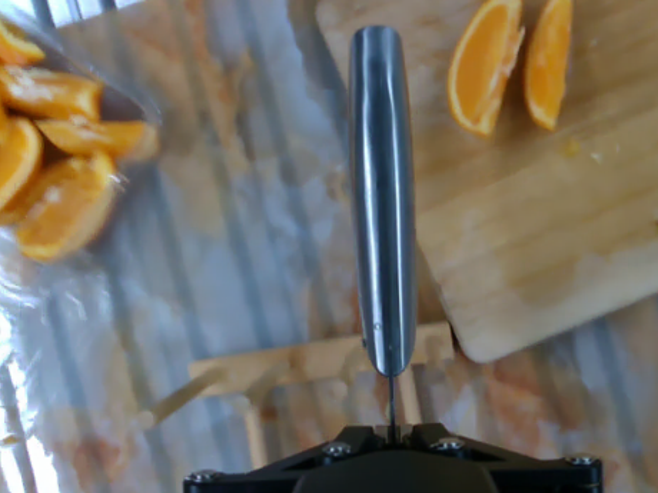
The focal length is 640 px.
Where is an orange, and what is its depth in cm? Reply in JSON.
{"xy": [511, 60], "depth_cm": 35.2}
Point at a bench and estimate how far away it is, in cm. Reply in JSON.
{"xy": [235, 245], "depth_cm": 39.8}
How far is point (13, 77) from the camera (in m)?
0.363
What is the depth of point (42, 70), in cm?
36.8
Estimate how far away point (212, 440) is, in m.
0.401
